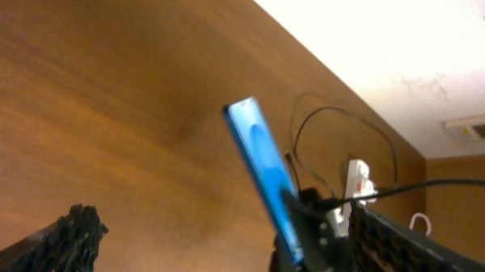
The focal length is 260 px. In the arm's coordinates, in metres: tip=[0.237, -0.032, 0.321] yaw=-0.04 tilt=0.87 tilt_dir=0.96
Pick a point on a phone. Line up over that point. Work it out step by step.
Phone: pixel (243, 114)
Spot straight below the gripper: (95, 197)
Error right in the image ~ 0.088 m
Error up in the image ~ 0.082 m
Image right, in the arm's axes = (cos(yaw), sin(yaw)) = (cos(-0.04), sin(-0.04)) = (0.999, -0.040)
Image up, in the arm's axes = (-sin(yaw), cos(yaw)) = (0.040, 0.999)
Move = error right * image right + error up * image up = 0.088 * (0.999, -0.040) + 0.082 * (0.040, 0.999) = (0.091, 0.078) m
New position = tip + move = (0.237, -0.032) + (0.091, 0.078) = (0.328, 0.046) m
Length of the move = sqrt(0.091**2 + 0.078**2) = 0.120 m
Lined up to begin with (within 0.02 m)? 0.120 >= 0.02, so no
